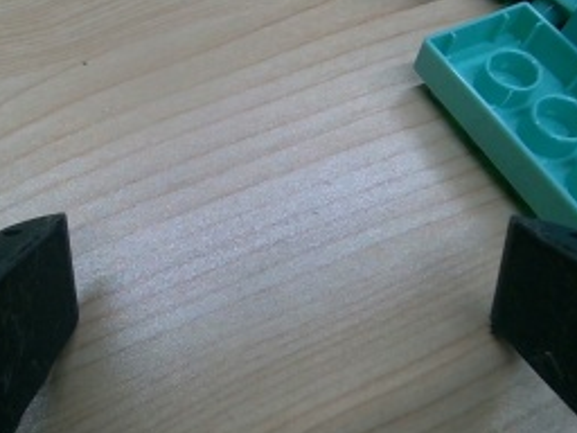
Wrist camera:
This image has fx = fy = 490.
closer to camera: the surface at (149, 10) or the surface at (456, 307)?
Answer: surface at (456, 307)
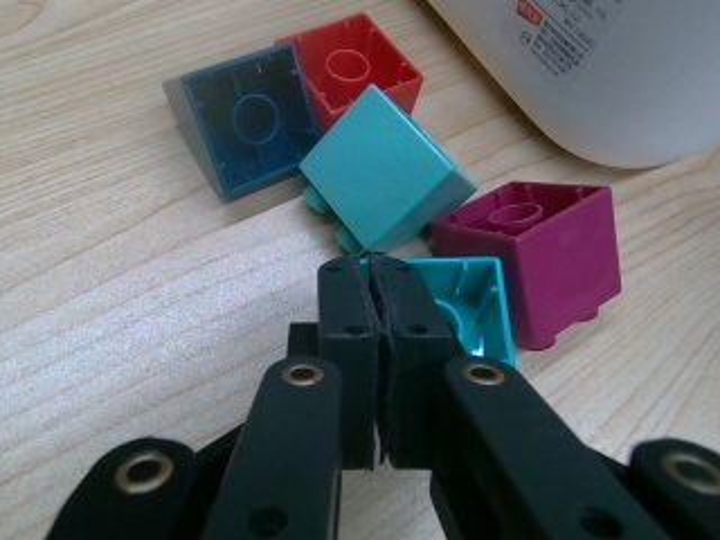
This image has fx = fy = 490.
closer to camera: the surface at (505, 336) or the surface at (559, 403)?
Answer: surface at (505, 336)
